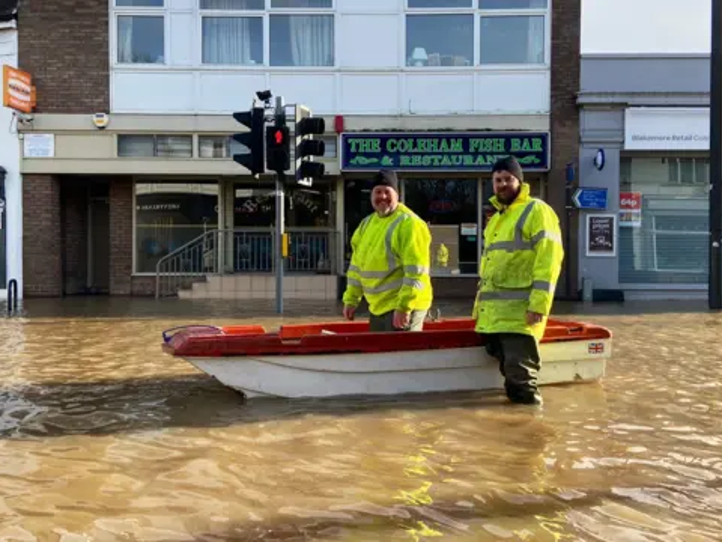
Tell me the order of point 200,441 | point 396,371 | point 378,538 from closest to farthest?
point 378,538, point 200,441, point 396,371

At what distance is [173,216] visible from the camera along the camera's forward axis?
17532 millimetres

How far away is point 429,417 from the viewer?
18.3 ft

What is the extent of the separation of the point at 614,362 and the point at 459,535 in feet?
16.9

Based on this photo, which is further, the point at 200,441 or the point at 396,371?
the point at 396,371

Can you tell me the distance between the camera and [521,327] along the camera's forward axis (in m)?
5.67

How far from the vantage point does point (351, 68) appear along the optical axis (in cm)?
1660

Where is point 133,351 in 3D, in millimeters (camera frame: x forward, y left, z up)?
(8926, 2564, -906)

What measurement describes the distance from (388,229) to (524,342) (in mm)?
1383

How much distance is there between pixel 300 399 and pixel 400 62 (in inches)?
467

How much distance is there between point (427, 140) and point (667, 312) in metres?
5.92

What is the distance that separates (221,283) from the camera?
653 inches

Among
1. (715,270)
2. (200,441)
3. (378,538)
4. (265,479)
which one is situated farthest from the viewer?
(715,270)

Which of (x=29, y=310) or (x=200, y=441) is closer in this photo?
(x=200, y=441)

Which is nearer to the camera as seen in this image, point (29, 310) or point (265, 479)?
point (265, 479)

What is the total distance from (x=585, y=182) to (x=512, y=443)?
12.2m

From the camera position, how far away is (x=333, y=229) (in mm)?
17177

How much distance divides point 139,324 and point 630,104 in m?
10.7

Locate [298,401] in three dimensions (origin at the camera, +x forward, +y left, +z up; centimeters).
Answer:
(603, 48, -100)

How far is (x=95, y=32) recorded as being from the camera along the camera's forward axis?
16664 mm

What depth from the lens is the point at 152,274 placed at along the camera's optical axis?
17.4m

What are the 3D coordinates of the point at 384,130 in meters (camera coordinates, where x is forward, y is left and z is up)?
(16.37, -0.49, 2.94)

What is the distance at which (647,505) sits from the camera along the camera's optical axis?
12.4ft
